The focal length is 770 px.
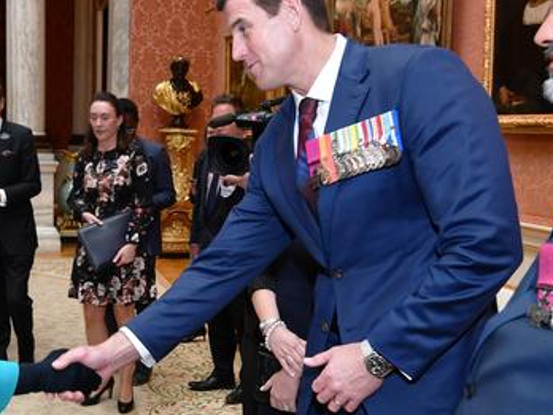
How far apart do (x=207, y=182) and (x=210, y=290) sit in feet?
8.09

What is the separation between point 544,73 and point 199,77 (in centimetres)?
595

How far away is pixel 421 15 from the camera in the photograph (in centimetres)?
527

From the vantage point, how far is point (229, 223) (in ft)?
6.73

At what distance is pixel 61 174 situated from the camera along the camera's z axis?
10825mm

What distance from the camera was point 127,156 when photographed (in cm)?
434

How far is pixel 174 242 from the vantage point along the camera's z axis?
29.8 ft

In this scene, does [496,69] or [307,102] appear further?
[496,69]

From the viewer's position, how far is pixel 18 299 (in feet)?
15.1

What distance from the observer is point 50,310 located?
656cm

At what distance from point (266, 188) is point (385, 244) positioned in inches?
15.5

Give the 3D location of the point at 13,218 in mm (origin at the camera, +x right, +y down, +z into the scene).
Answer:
(-1605, 68, 4589)

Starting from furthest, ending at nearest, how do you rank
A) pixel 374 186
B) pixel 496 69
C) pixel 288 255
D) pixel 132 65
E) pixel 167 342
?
pixel 132 65
pixel 496 69
pixel 288 255
pixel 167 342
pixel 374 186

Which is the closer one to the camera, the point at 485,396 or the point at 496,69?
the point at 485,396

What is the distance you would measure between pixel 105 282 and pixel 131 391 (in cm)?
63

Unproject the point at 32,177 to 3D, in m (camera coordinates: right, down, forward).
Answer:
(-1.52, -0.19, 4.70)

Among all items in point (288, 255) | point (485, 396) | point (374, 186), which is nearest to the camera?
point (485, 396)

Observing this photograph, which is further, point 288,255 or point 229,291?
point 288,255

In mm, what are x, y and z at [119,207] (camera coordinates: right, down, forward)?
(-887, 0, 4309)

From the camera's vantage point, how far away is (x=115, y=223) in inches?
164

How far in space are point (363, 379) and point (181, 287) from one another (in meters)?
0.62

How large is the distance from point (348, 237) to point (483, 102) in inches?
15.3

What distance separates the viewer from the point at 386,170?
1.64m
